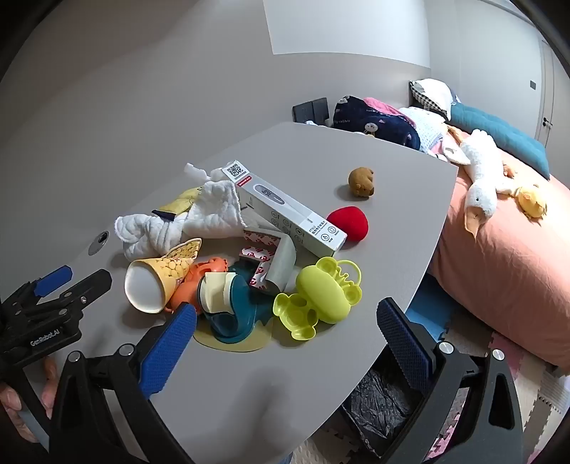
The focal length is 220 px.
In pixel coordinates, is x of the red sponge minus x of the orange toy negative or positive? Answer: Positive
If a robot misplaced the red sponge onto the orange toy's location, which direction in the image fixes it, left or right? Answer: Right
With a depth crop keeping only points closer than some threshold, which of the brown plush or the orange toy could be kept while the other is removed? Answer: The orange toy
